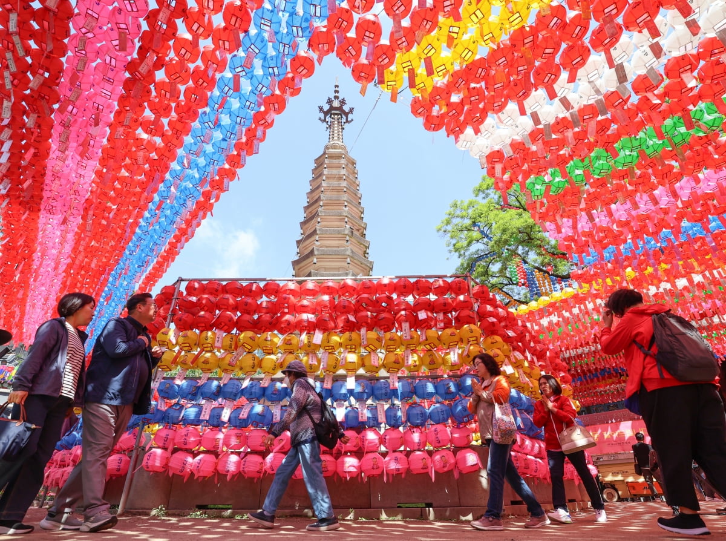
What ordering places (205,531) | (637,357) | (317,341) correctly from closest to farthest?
1. (637,357)
2. (205,531)
3. (317,341)

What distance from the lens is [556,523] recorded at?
4.18 metres

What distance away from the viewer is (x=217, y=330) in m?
5.78

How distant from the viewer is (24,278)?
670cm

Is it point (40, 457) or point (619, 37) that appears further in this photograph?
point (619, 37)

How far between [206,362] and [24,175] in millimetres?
2805

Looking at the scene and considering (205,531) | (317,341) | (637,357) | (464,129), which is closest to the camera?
(637,357)

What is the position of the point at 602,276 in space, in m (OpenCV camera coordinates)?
(4.00, 0.11, 7.31)

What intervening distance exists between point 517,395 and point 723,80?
368 centimetres

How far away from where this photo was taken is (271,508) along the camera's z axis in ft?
11.3

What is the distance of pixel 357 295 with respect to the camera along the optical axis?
6090 millimetres

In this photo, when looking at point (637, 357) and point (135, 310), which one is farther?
point (135, 310)

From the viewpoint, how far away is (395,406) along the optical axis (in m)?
5.27

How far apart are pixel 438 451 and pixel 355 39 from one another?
4.21m

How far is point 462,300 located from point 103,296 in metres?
5.53

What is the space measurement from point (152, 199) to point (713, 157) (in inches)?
253

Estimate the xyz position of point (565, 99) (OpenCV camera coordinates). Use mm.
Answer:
(1855, -1567, 4012)

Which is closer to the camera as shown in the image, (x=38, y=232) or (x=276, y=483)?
(x=276, y=483)

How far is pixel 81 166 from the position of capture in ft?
14.8

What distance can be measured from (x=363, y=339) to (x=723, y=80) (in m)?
4.50

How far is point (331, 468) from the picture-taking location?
4.69m

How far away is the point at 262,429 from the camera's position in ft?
16.2

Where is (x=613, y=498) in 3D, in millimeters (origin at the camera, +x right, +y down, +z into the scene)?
(5145, 4673, 8977)
